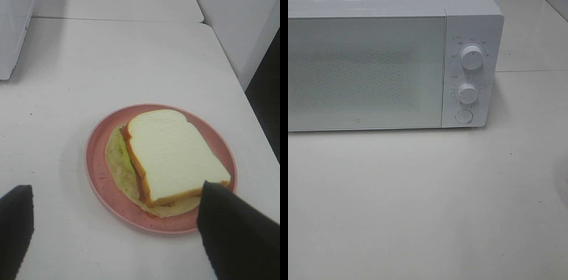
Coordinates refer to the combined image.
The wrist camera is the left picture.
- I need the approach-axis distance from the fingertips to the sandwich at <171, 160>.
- 0.228 metres
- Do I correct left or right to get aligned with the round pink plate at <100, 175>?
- Left
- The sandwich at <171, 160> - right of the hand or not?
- Yes
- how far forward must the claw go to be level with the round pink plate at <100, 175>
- 0.226 metres
